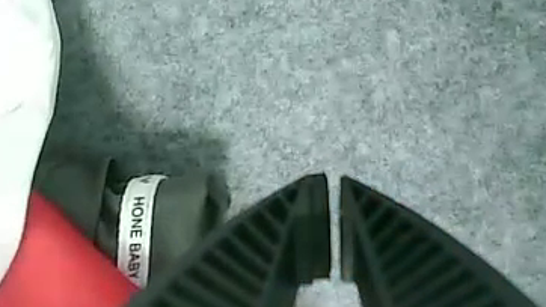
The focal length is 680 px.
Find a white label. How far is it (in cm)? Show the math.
Position in the image: (141, 188)
Opposite edges: (128, 277), (144, 176)
Apparent span = sqrt((144 - 128)^2 + (277 - 176)^2) = 102 px
Real span: about 3.0 cm
Depth = focal length * real span / apparent span = 680 * 3.0 / 102 = 20.0 cm
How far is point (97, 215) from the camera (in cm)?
19.9
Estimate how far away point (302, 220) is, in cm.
12.0
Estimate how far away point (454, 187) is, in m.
0.236
